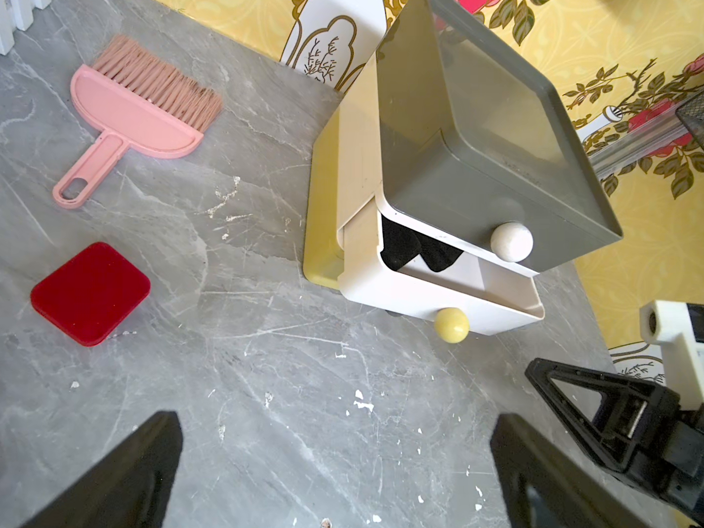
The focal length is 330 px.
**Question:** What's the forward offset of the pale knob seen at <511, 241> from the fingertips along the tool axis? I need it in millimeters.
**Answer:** Roughly 163 millimeters ahead of the tips.

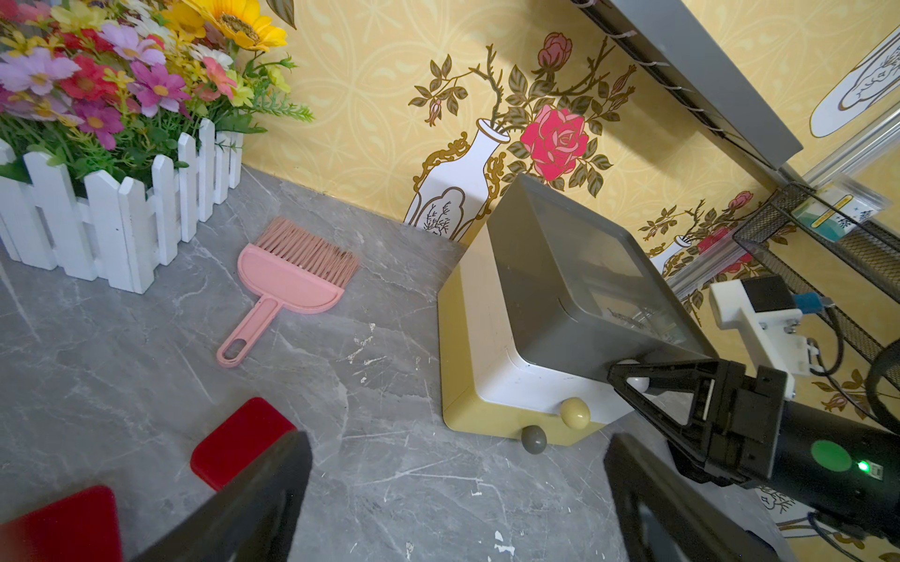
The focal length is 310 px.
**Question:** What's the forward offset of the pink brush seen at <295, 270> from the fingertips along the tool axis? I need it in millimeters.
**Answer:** Roughly 283 millimeters ahead of the tips.

